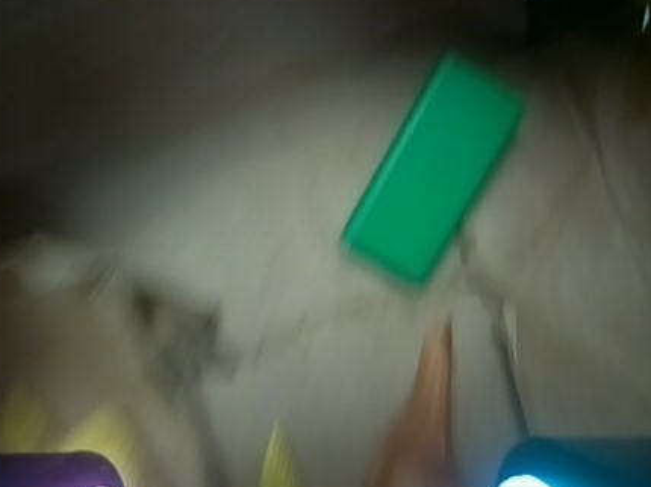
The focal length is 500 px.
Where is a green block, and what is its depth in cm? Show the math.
Position in the image: (435, 170)
Endpoints: (376, 266), (490, 77)
Size in pixels = √((490 - 376)² + (266 - 77)²) = 221 px
True size ≈ 7.1 cm
Depth = focal length × true size / size in pixels = 500 × 7.1 / 221 = 16.1 cm
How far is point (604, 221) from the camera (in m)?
0.165
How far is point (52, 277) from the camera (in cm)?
15.8
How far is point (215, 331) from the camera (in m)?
0.163
